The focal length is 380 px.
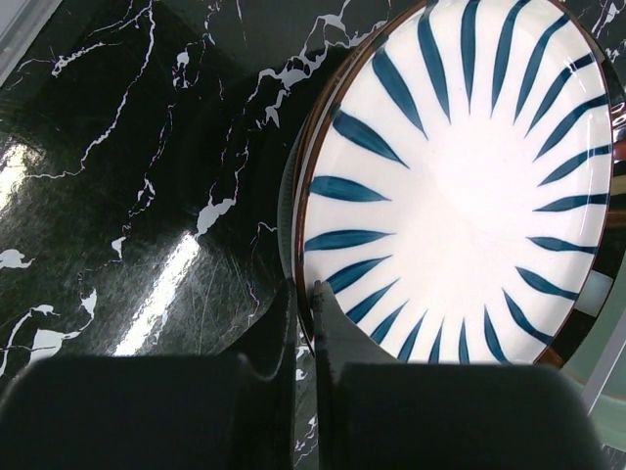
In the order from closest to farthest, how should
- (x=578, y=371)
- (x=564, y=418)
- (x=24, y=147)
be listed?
(x=564, y=418)
(x=24, y=147)
(x=578, y=371)

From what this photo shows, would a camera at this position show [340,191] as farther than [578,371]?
No

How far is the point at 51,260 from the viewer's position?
0.19 meters

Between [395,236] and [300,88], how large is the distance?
12.0 cm

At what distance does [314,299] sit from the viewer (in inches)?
4.81

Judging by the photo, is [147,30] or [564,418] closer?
[564,418]

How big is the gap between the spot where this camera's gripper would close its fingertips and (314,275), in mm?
5

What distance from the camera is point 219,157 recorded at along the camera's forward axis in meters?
0.22

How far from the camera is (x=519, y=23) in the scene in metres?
0.17

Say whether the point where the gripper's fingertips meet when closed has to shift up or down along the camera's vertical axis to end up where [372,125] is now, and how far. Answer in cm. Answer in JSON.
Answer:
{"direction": "up", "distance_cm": 6.4}

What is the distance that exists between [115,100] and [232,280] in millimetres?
118

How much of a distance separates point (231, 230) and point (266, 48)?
108mm

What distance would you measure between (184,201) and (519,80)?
0.18 meters

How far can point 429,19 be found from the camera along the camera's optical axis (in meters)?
0.15

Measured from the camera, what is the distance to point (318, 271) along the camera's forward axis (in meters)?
0.15

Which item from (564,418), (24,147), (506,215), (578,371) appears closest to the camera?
(564,418)

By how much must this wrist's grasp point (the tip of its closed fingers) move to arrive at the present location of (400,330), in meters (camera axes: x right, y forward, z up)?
(0.044, 0.036, -0.025)

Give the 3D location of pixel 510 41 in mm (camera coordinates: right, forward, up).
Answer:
(87, 167, 87)

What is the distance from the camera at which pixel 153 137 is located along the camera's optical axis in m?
0.20

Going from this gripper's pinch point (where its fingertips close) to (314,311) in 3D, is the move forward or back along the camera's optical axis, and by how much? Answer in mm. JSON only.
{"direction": "back", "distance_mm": 39}

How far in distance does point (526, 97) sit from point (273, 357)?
18.1cm

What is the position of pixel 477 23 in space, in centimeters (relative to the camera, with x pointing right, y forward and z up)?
(6.8, 15.6, 8.9)

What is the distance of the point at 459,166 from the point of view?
0.588 ft

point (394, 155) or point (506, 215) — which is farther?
point (506, 215)

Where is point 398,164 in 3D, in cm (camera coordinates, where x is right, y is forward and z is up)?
(3.6, 16.2, 3.2)

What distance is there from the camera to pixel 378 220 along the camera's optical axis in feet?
0.54

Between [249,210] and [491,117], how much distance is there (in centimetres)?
14.2
